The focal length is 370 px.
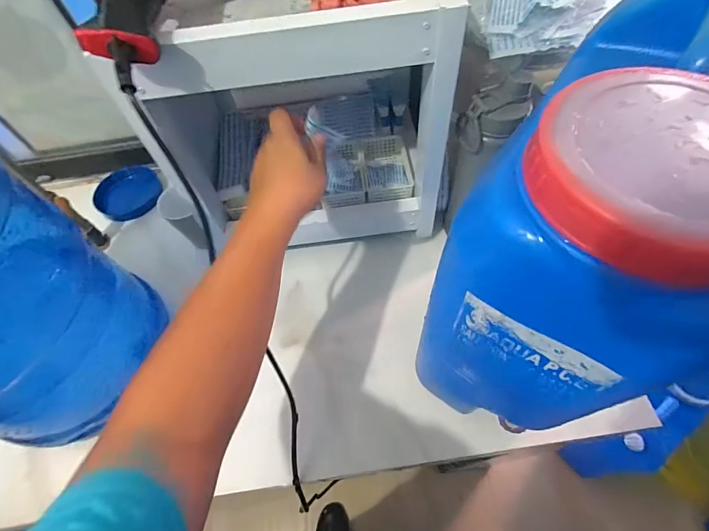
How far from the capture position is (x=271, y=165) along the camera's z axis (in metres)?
0.378

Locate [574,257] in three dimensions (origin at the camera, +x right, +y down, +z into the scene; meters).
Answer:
(0.103, -0.004, 0.174)

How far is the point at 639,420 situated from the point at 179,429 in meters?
0.550

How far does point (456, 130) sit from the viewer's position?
0.489m

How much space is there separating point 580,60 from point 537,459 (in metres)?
1.294

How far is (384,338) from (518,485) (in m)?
1.038

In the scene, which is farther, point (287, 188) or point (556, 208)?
point (287, 188)

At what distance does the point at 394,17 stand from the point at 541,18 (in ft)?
0.618

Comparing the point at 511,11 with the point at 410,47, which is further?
the point at 511,11

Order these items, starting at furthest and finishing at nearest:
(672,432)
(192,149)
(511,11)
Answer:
1. (672,432)
2. (192,149)
3. (511,11)

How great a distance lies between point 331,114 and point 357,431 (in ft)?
1.714

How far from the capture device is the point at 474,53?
438 millimetres

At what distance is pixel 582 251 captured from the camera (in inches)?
6.70

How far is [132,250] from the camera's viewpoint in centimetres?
68.2

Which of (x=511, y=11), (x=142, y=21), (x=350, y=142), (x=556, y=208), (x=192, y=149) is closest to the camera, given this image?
(x=556, y=208)

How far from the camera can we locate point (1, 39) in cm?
58.4

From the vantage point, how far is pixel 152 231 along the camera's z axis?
0.714 metres

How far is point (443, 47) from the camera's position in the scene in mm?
368

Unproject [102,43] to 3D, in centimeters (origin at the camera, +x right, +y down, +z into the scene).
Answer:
(-21.1, -18.6, 31.4)

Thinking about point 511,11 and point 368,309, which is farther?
point 368,309

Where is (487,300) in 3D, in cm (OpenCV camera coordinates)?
(8.8, 2.3, 24.7)

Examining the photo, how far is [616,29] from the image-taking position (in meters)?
0.304

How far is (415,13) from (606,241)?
0.954ft
